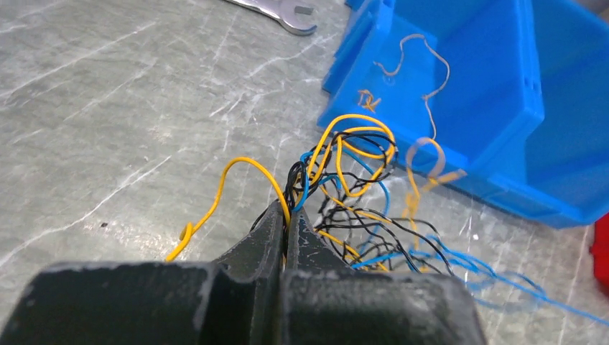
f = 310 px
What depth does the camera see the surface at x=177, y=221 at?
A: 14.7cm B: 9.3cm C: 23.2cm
C
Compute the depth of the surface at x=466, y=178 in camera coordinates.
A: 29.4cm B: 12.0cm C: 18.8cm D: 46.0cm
A
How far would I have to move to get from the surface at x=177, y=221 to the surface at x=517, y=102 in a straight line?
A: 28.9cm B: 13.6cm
A
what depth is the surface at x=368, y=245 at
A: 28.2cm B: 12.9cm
A
